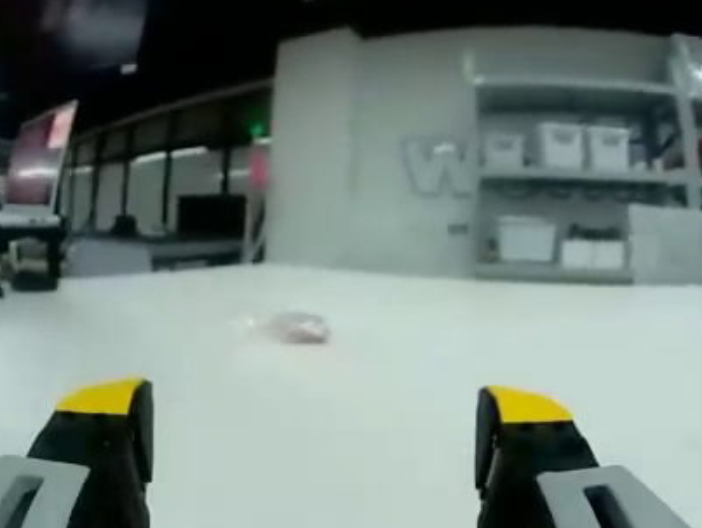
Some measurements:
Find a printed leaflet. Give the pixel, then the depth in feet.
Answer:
Not in this picture.
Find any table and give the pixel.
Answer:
(384, 485)
